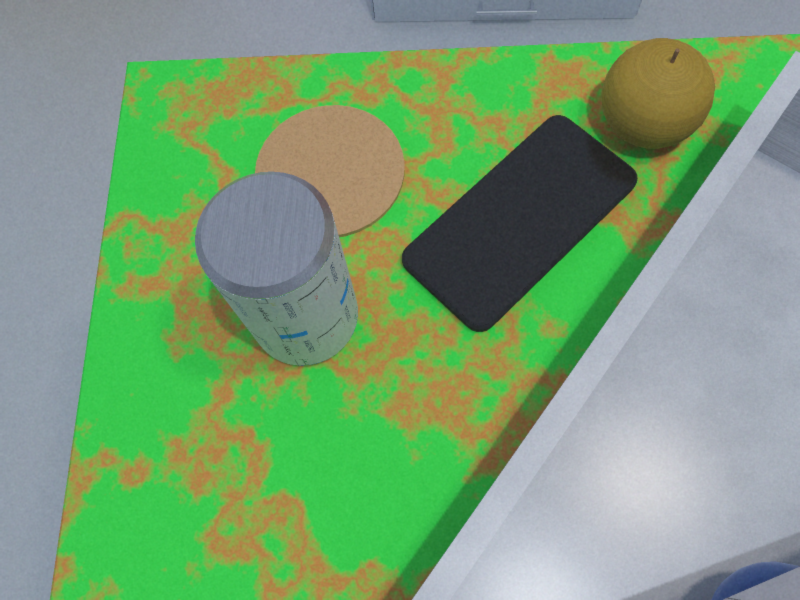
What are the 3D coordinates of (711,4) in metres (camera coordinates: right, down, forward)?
(0.729, -0.692, 1.683)

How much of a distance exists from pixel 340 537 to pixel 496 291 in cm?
17.0

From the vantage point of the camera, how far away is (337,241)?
13.65 inches

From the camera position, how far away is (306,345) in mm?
397

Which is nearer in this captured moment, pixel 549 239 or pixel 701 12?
pixel 549 239

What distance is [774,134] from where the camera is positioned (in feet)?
1.486

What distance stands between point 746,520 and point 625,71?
0.269 meters

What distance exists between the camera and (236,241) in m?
0.332

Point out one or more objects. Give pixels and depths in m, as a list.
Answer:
- can [279, 265]: 0.327 m
- phone [518, 222]: 0.455 m

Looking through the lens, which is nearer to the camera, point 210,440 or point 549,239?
point 210,440

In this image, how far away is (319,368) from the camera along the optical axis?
17.15 inches

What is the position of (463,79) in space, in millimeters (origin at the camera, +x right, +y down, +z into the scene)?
(45, -155, 506)

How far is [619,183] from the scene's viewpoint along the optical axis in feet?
1.516

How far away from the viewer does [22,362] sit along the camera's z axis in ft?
4.729

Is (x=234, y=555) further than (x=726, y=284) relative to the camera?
No

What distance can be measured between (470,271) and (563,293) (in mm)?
59

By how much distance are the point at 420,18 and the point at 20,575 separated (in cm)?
142.4

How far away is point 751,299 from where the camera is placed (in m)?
0.436
